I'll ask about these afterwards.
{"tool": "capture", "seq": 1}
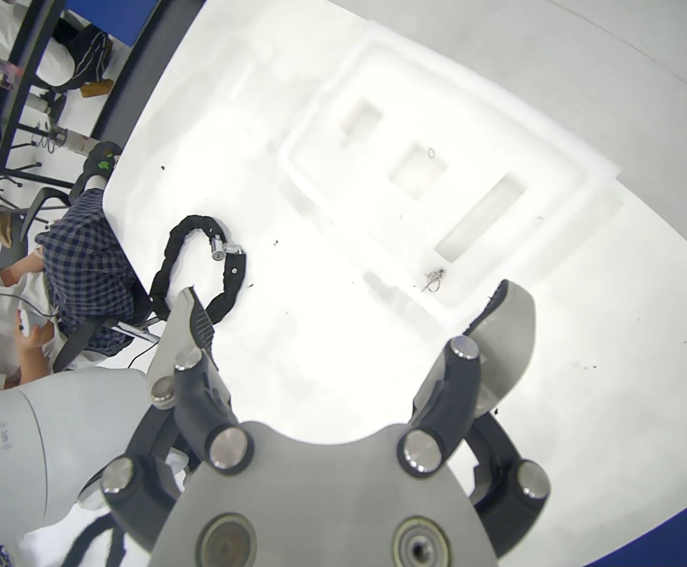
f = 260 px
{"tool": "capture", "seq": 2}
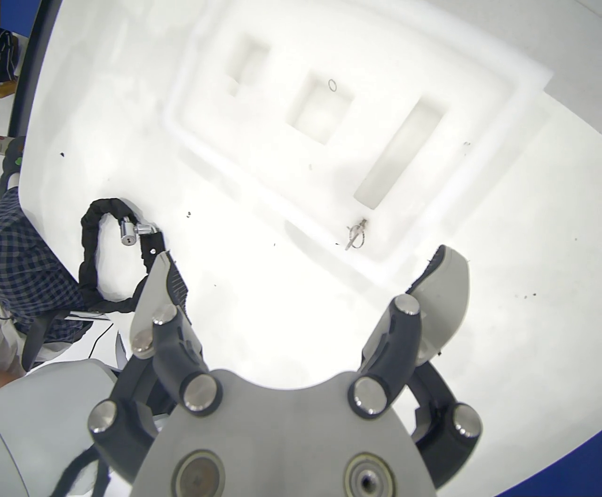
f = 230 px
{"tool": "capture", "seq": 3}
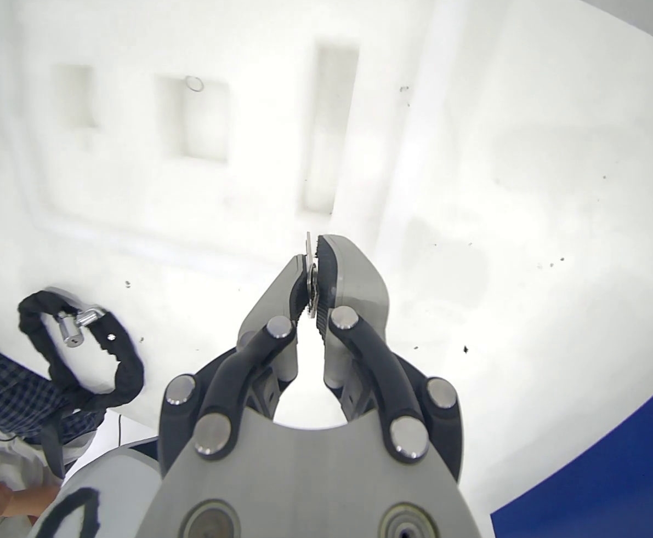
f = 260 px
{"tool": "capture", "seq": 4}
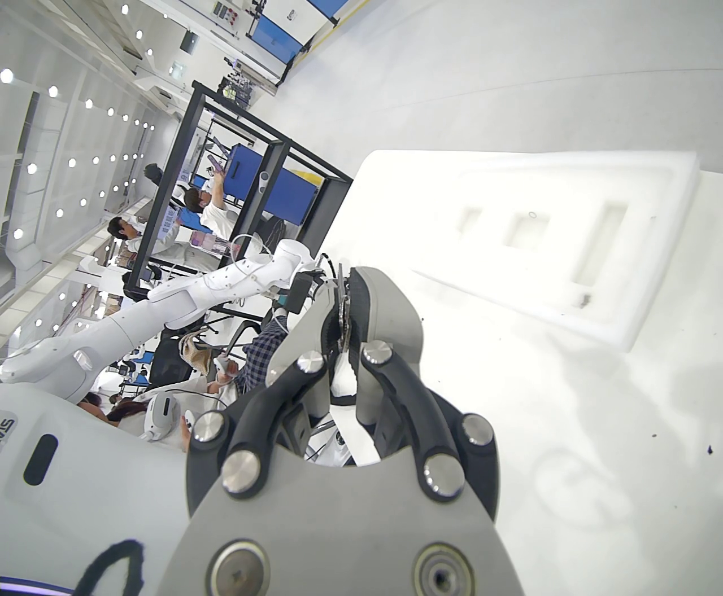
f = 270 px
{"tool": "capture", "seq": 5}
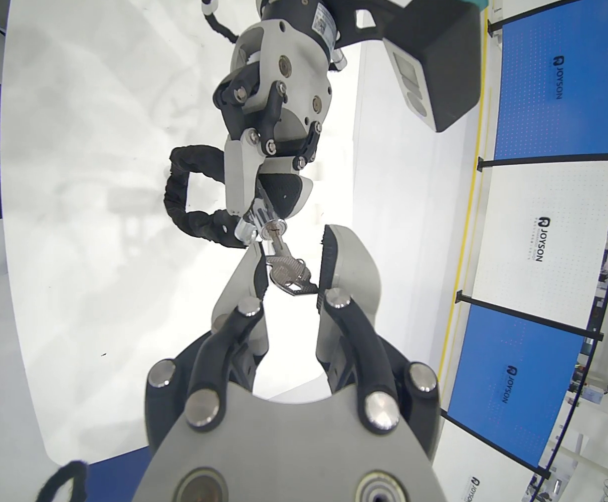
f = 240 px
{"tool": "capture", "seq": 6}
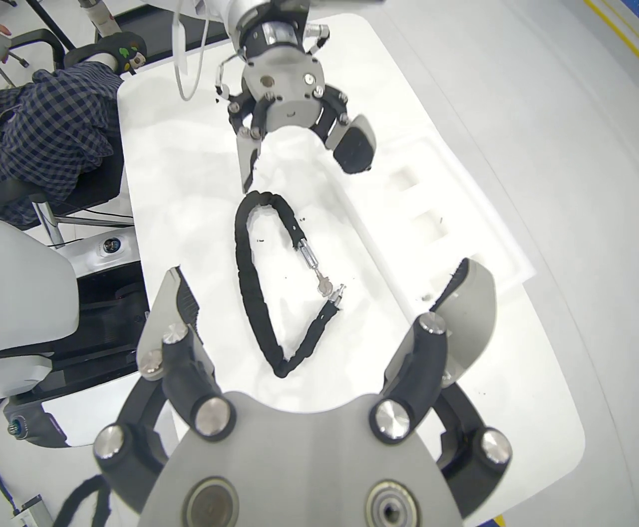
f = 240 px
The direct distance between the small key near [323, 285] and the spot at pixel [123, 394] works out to 625 mm.
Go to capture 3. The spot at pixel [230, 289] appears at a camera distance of 254 mm.
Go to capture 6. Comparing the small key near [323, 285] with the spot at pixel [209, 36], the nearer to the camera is the small key near [323, 285].
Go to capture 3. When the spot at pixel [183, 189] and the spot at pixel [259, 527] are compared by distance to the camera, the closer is the spot at pixel [259, 527].
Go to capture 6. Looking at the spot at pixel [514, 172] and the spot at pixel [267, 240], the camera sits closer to the spot at pixel [267, 240].
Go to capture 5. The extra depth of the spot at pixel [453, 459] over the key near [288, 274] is 2667 mm.
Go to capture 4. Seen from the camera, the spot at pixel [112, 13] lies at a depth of 3093 mm.
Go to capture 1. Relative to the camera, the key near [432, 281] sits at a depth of 263 mm.
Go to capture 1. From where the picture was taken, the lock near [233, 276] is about 399 mm away.
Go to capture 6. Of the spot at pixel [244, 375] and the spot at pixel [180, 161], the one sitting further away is the spot at pixel [180, 161].
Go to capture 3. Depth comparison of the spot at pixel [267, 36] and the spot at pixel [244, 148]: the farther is the spot at pixel [244, 148].
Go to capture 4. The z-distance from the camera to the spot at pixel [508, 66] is 1183 mm.
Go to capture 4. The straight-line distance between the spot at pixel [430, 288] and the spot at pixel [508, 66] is 1389 mm.
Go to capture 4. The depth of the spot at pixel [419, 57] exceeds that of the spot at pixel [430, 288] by 1283 mm.
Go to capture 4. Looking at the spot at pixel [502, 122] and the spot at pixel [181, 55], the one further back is the spot at pixel [181, 55].
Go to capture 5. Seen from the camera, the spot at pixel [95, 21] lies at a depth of 271 mm.
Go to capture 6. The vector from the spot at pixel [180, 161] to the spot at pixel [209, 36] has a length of 643 mm.
